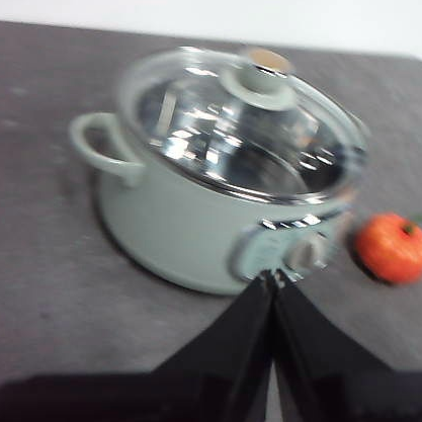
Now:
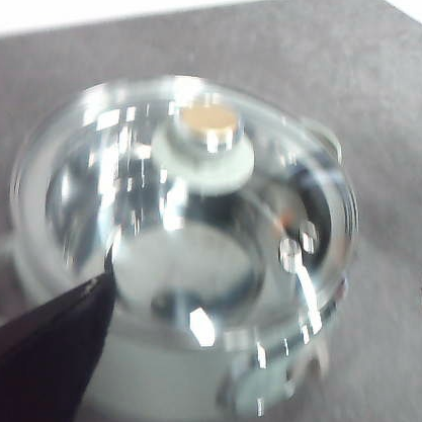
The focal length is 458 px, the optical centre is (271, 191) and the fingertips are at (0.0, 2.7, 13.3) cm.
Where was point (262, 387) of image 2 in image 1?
[265, 255]
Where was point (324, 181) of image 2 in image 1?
[345, 143]
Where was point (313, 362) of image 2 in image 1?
[309, 248]
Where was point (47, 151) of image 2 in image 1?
[147, 70]
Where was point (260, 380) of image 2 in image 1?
[265, 246]
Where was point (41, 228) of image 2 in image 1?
[133, 108]
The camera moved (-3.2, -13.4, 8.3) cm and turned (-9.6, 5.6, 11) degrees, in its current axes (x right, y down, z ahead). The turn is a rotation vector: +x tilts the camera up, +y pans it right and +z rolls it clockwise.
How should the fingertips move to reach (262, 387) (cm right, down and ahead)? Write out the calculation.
Same point in image 1: (265, 255)
Lens distortion: small
With the camera's turn undone = (265, 255) rotated by (9.6, -5.6, -11) degrees = (225, 183)
Shift in y = 183 − 387 = -204 px
Pixels from centre = 183 − 191 = -8 px
Depth = (focal length × move down − pixels from centre × move ahead) ÷ shift = (458 × (-13.4) − (-8) × 8.3) ÷ (-204) = (-6137.2 − (-66.4)) ÷ (-204) = -6070.8 ÷ (-204) = 29.8 cm
Right of the camera ≈ -0.6 cm
Down from the camera ≈ 12.6 cm
Offset = (right, down, depth) − fingertips = (-0.6, 12.6, 29.8) − (0.0, 2.7, 13.3) = (-0.6, 9.9, 16.5) cm
Between the fingers? no
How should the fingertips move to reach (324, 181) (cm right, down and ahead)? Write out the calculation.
Same point in image 1: (345, 143)
Lens distortion: small
With the camera's turn undone = (345, 143) rotated by (9.6, -5.6, -11) degrees = (283, 55)
Shift in y = 55 − 181 = -126 px
Pixels from centre = 55 − 191 = -136 px
Depth = (focal length × move down − pixels from centre × move ahead) ÷ shift = (458 × (-13.4) − (-136) × 8.3) ÷ (-126) = (-6137.2 − (-1128.8)) ÷ (-126) = -5008.4 ÷ (-126) = 39.7 cm
Right of the camera = (x − centre x) × depth ÷ focal length = (324 − 271) × 39.7 ÷ 458 = 4.6 cm
Down from the camera = (y − centre y) × depth ÷ focal length = (181 − 191) × 39.7 ÷ 458 = -0.9 cm
Offset = (right, down, depth) − fingertips = (4.6, -0.9, 39.7) − (0.0, 2.7, 13.3) = (4.6, -3.6, 26.4) cm
Between the fingers? no
